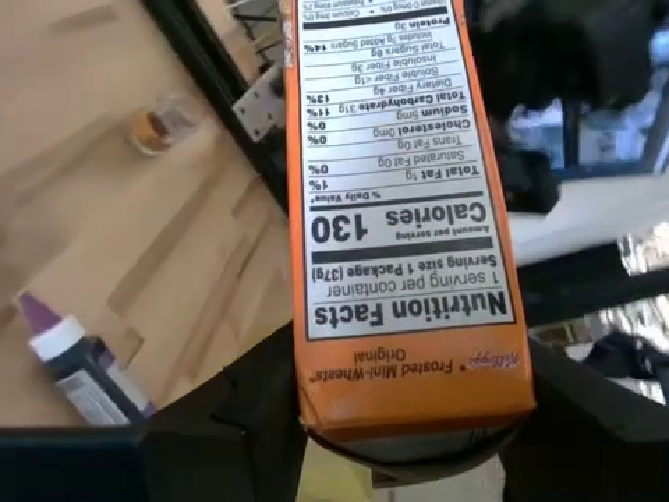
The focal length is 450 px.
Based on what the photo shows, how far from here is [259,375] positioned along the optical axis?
0.244 ft

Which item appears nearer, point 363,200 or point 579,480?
point 579,480

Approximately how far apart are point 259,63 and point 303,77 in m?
0.61

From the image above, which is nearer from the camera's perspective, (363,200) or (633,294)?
(363,200)

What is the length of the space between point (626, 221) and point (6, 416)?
177.74 inches

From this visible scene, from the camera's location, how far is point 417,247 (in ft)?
0.26

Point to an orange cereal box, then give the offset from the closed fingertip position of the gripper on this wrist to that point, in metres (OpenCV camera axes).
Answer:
(393, 209), offset (-0.004, -0.028, -0.025)

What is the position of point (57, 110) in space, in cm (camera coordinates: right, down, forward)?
(-20.9, -10.6, 34.9)

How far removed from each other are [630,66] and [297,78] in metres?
0.20

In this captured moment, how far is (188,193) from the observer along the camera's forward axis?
0.45 metres

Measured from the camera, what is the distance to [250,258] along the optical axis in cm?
51.0

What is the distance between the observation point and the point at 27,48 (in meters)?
0.34

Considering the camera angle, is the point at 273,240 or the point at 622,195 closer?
the point at 273,240

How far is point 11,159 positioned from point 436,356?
0.34 metres

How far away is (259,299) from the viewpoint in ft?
1.65

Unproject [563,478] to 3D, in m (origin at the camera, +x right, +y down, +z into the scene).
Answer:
(0.034, 0.034, 0.066)

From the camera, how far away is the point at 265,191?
58.1 cm

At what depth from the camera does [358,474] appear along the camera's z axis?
1.453 feet
